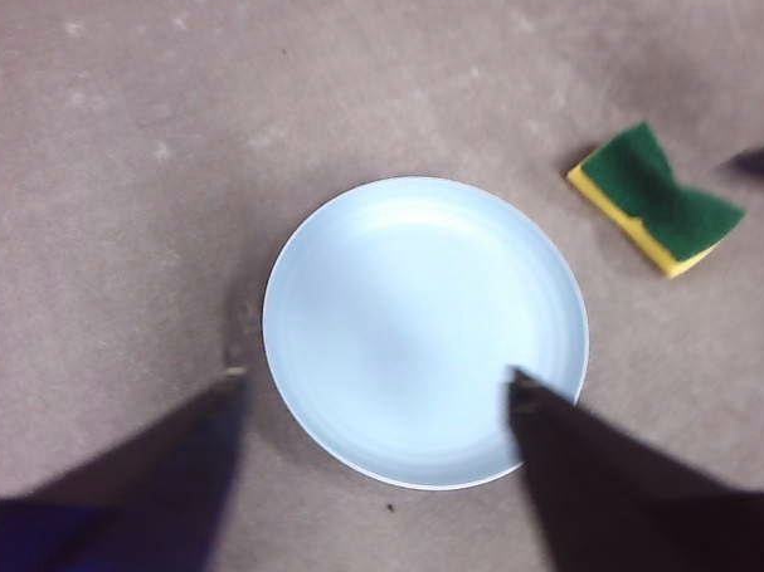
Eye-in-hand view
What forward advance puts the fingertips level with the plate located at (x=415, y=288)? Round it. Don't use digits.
twenty-four centimetres
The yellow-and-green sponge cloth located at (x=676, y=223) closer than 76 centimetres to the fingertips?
yes
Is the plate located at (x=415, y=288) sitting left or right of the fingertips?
right
